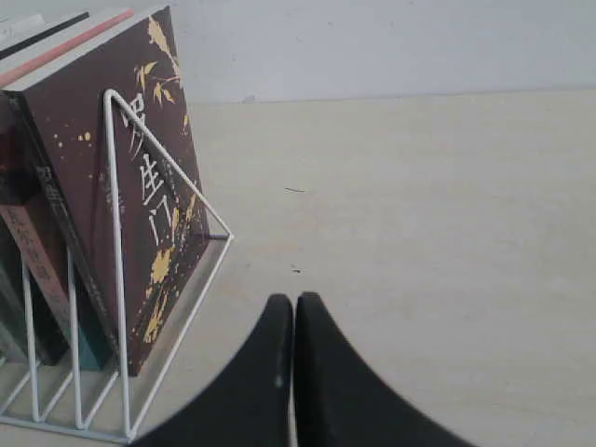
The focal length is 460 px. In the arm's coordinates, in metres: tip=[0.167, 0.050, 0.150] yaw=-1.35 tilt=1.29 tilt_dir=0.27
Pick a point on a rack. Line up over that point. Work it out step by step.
Rack: pixel (116, 234)
Going straight down, the gripper lands: below the image
Offset right in the image ≈ -0.109 m
Offset up in the image ≈ 0.122 m
Image right, in the arm's axes = (cos(yaw), sin(yaw)) = (cos(-1.35), sin(-1.35)) = (0.219, -0.976)
Image up, in the arm's axes = (-sin(yaw), cos(yaw)) = (0.976, 0.219)
Move = offset right × image right + offset up × image up = -0.109 × (0.219, -0.976) + 0.122 × (0.976, 0.219) = (0.095, 0.133) m
New position = tip + move = (0.167, 0.050) + (0.095, 0.133) = (0.262, 0.183) m
Distance to move = √(0.095² + 0.133²) = 0.163 m
Lined up already (within 0.02 m)? 0.163 ≥ 0.02, so no
